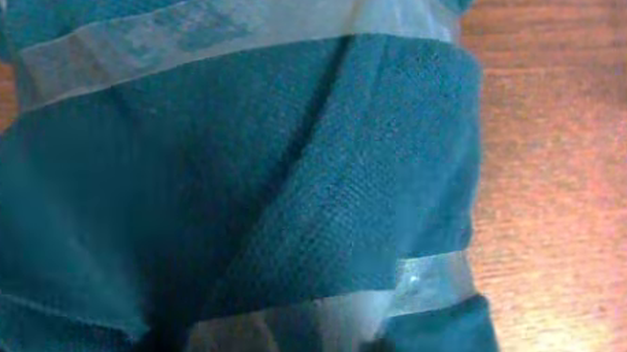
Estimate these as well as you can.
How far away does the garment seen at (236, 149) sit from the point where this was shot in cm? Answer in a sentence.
The garment seen at (236, 149) sits about 9.2 cm away.

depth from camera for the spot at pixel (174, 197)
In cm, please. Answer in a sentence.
I'd say 9.0 cm.

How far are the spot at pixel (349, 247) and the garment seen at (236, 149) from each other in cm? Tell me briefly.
Roughly 3.1 cm in a straight line.

